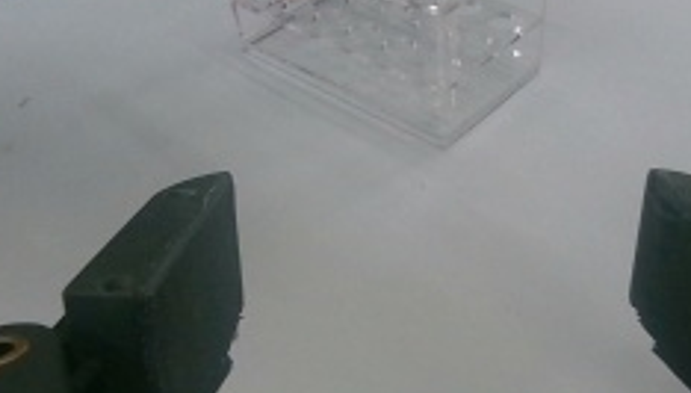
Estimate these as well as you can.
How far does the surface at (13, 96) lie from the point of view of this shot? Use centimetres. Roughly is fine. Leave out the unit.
38
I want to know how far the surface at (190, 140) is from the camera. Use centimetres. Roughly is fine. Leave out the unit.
33
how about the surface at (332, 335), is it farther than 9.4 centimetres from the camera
yep
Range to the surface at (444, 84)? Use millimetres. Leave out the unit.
284
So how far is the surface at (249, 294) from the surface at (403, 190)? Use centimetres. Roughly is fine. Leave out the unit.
8
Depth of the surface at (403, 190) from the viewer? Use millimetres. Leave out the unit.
285
